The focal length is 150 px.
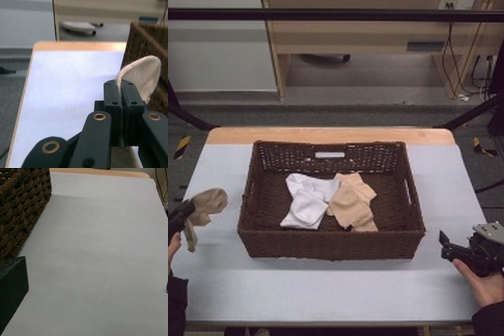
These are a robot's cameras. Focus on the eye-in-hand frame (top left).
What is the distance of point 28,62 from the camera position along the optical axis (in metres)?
1.408

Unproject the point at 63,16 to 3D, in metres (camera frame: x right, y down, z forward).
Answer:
(-0.176, -0.590, 1.346)

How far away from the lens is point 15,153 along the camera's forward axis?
21.6 cm

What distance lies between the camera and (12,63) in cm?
139.3

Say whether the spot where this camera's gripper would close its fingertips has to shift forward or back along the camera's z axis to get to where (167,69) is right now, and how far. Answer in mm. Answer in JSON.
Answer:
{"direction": "forward", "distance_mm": 75}

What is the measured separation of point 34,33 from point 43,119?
4.216 feet

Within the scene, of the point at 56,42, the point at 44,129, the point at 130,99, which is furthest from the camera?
the point at 56,42

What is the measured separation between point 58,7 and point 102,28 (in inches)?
37.96

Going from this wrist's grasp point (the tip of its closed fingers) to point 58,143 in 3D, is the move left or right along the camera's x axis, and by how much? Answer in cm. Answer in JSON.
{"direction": "left", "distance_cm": 3.4}

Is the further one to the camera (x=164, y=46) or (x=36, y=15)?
(x=36, y=15)

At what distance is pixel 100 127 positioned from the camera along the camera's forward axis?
64mm

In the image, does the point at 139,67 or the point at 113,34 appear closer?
the point at 139,67

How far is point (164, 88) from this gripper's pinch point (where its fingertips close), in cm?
13.1

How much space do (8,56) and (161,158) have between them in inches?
61.77

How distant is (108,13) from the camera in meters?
1.368

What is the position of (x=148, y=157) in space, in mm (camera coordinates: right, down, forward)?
(30, 34, 66)

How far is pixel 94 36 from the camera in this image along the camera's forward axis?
1.930 metres

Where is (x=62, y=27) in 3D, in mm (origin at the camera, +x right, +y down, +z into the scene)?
(-268, -736, 1992)

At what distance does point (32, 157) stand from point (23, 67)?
55.19 inches

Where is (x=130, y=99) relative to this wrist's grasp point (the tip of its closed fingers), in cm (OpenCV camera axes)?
(0.2, 0.2, -2.9)

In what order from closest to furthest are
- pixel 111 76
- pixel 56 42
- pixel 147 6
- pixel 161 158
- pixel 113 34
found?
pixel 161 158
pixel 111 76
pixel 56 42
pixel 147 6
pixel 113 34

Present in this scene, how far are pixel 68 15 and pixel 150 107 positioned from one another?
1.308 meters

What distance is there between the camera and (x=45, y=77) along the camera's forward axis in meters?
0.336

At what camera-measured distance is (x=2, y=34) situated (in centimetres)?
135.1

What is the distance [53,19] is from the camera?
4.324 feet

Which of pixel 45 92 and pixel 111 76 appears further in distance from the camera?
pixel 111 76

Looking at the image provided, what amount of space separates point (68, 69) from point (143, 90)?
23.9cm
